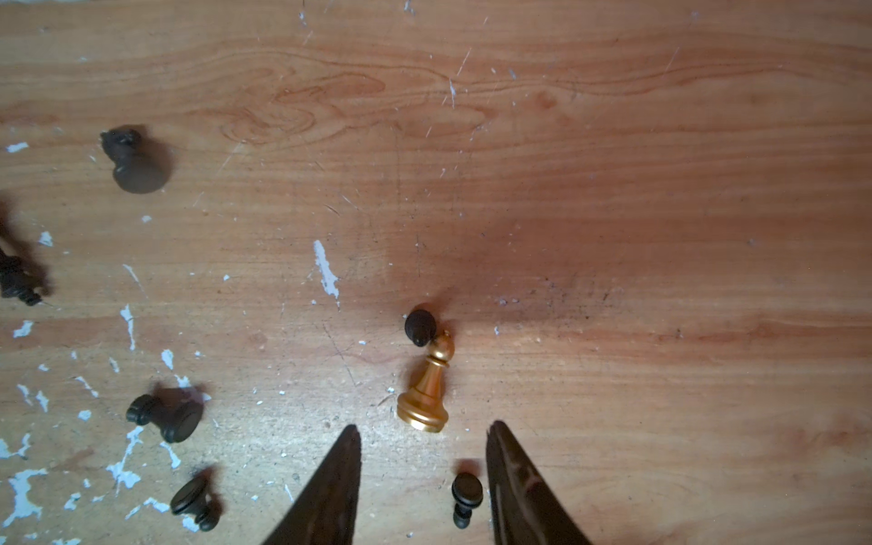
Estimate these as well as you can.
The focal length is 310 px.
From the tips of the fingers, how far forward along the approach axis is the gold pawn @ (422, 411)?
Answer:
35mm
How far do the fingertips need to slide left or right to match up with the gold pawn @ (422, 411)?
Answer:
Left: 3mm
